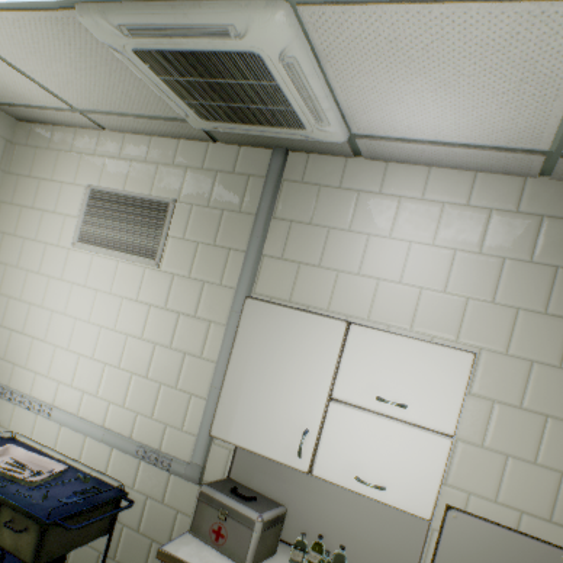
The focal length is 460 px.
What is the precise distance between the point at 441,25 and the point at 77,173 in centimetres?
298

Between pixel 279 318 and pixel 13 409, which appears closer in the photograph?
pixel 279 318

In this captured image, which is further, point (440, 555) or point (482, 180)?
point (482, 180)

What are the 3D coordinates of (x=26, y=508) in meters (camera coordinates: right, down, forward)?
(-1.36, 1.22, 2.37)

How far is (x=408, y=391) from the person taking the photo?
7.06 ft

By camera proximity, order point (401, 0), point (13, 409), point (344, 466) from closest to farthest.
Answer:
point (401, 0) → point (344, 466) → point (13, 409)

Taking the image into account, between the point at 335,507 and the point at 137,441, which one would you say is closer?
the point at 335,507

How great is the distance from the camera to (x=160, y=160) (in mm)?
3445

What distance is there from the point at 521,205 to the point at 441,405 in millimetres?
1191

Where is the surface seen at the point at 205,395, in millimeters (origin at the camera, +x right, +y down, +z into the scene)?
(-500, 755, 2980)

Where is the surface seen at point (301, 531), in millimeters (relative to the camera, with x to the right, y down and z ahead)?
(114, 1474, 2601)

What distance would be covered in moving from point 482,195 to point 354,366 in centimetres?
120

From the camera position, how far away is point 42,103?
3.44 metres

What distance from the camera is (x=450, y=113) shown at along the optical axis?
2.14 metres

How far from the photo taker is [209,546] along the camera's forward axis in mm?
2359

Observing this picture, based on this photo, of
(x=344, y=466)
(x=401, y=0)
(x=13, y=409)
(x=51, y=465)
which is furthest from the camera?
(x=13, y=409)

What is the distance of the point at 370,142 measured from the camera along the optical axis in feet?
8.66

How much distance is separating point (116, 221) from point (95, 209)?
24cm

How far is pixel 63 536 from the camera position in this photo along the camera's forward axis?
2464 mm

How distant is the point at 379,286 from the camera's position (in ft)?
8.90

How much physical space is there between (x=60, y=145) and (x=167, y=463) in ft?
8.71

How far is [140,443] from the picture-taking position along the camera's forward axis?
3.06m

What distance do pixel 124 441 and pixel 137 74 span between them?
226cm
